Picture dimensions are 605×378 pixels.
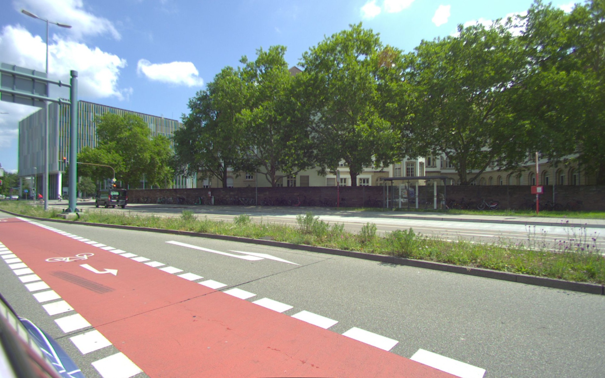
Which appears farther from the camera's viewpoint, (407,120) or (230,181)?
(230,181)

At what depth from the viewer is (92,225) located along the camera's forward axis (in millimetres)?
13492

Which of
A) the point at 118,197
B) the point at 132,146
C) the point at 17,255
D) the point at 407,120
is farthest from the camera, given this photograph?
the point at 132,146

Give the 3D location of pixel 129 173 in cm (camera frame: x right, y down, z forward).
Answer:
(-3253, -263, 6054)

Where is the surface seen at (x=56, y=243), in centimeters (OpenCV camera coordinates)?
(-691, 156, 900)

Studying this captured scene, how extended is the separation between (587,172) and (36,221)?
48514 millimetres

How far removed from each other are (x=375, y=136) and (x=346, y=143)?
4.32 m

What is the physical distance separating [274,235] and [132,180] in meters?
55.2

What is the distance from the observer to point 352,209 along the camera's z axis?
93.4 feet

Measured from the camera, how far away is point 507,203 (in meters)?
28.9

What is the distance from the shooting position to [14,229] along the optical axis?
1289 centimetres

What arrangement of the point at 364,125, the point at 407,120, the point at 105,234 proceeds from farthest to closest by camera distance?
the point at 407,120 → the point at 364,125 → the point at 105,234

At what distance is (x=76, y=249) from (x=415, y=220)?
16.7 metres

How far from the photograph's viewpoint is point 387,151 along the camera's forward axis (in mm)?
25353

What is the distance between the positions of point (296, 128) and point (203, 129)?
14638mm

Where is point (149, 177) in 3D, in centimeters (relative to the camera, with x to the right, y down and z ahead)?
(-2751, -193, 5846)

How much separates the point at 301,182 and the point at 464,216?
30557 mm

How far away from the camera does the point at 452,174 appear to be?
64712mm

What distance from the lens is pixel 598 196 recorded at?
2724 cm

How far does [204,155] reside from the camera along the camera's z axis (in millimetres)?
34229

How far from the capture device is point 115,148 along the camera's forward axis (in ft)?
174

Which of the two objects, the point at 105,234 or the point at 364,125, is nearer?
the point at 105,234

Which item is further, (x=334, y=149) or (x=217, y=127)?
(x=217, y=127)
